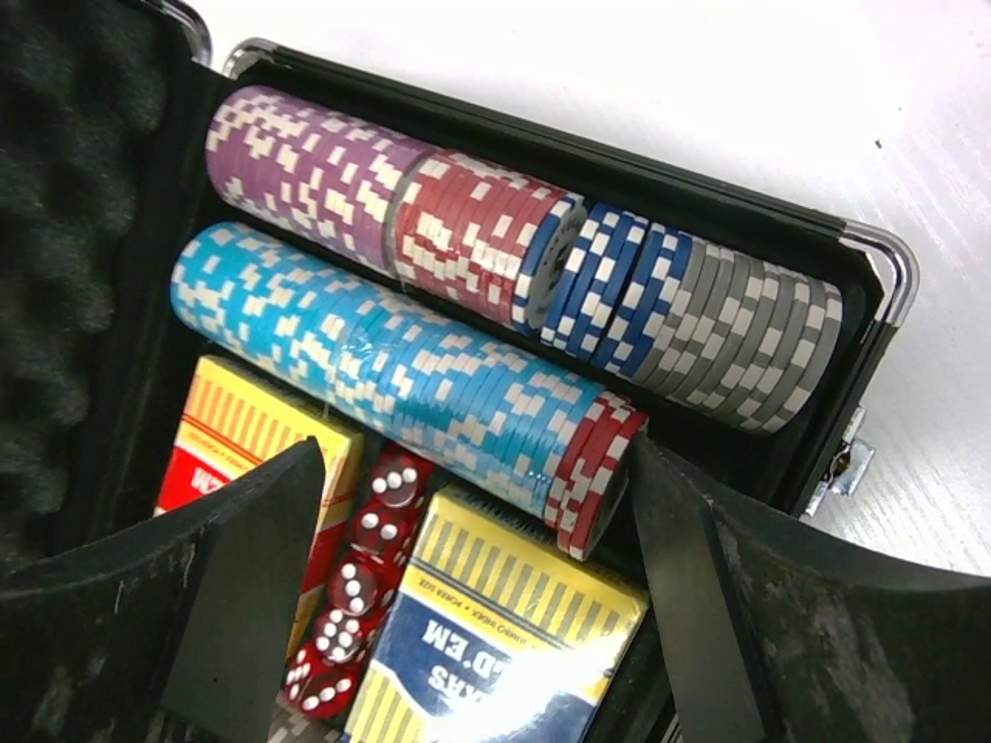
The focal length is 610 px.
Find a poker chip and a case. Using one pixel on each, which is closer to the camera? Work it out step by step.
Poker chip: pixel (480, 406), depth ≈ 15.4 cm
Case: pixel (112, 96), depth ≈ 17.9 cm
Depths: 15.4 < 17.9
Answer: poker chip
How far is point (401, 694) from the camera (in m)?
0.183
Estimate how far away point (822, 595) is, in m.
0.060
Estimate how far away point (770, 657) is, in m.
0.073
